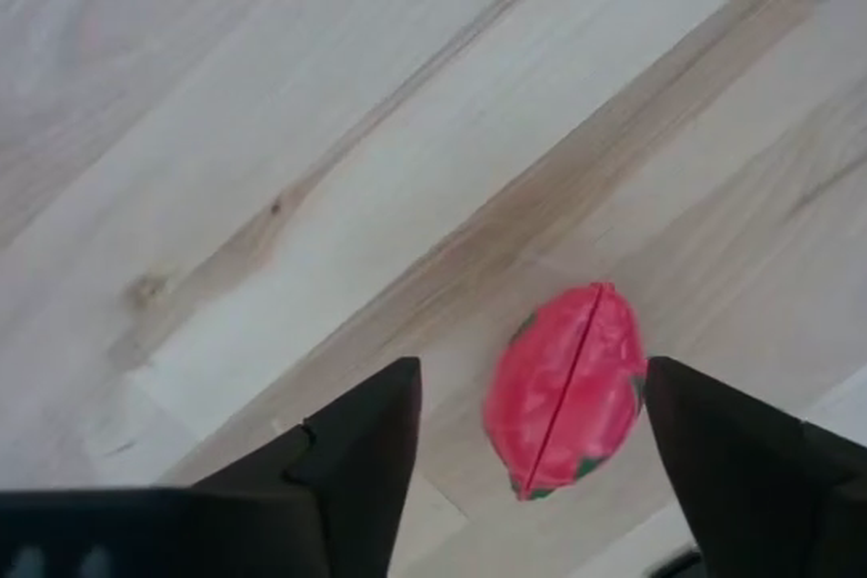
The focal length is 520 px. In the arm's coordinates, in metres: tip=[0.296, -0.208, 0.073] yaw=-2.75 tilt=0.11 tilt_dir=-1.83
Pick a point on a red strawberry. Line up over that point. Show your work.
Red strawberry: at (565, 390)
Spot straight below the gripper: (504, 290)
Offset right in the picture ~ 0.014 m
Offset up in the picture ~ -0.020 m
Picture right, in the arm's axes = (cos(yaw), sin(yaw)) = (cos(-2.75), sin(-2.75)) = (-0.924, -0.382)
Picture up, in the arm's axes = (-sin(yaw), cos(yaw)) = (0.382, -0.924)
Move = offset right * picture right + offset up * picture up = 0.014 * (-0.924, -0.382) + (-0.020) * (0.382, -0.924) = (-0.021, 0.013) m
Goal = tip + move = (0.296, -0.208) + (-0.021, 0.013) = (0.275, -0.195) m
Length of the move = sqrt((-0.021)**2 + 0.013**2) = 0.025 m
Lined up before the move (within 0.02 m)? 0.025 >= 0.02, so no
